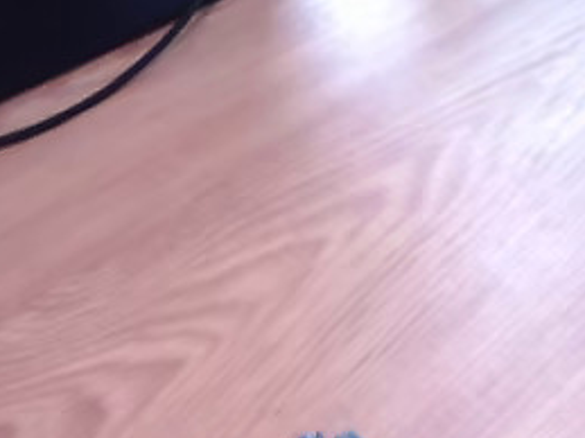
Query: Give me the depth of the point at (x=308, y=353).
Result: 13.7 in.
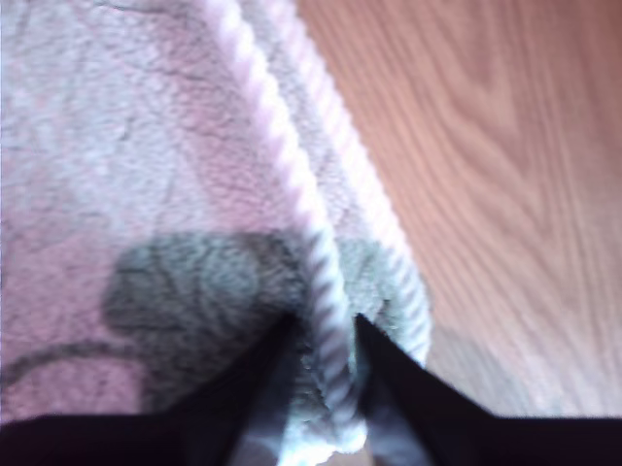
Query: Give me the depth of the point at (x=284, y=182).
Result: 4.8 in.
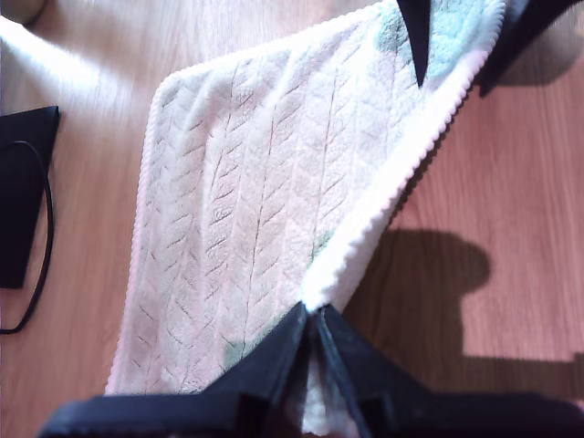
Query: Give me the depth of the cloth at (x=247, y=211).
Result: 11.3 in.
